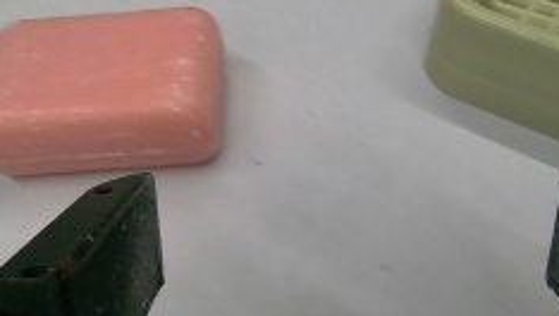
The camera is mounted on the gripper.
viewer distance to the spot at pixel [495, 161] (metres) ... 0.16
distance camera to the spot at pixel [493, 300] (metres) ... 0.13
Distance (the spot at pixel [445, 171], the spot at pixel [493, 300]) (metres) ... 0.04
